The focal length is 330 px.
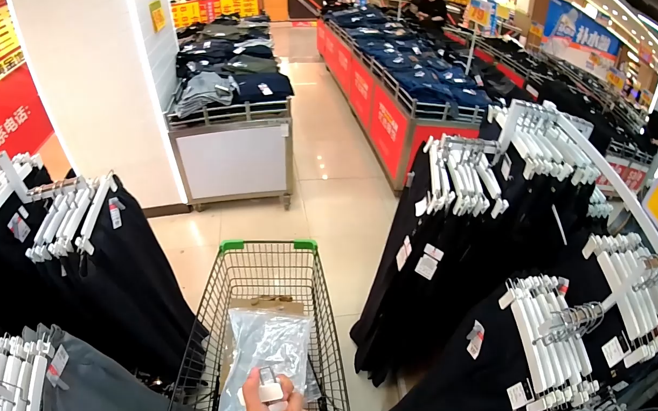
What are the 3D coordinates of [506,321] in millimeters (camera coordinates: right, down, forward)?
(412, 234, 633)

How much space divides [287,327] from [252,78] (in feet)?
4.869

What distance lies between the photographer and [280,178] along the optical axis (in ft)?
7.163

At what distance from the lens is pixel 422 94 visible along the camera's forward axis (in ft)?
6.877

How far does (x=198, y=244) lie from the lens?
2.197 meters

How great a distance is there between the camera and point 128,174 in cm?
203.1

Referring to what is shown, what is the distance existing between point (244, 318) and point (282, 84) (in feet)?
4.536

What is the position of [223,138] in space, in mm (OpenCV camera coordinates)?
(-627, -427, 1939)

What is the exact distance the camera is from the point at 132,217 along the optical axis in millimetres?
922

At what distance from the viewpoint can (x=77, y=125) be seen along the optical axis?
1.635m

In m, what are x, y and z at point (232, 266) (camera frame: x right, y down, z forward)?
(-0.364, 0.227, 1.194)

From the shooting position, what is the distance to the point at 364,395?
1514mm

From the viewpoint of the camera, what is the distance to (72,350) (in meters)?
0.513

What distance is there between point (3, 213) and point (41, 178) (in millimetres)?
169

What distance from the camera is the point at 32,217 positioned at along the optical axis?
65.1cm
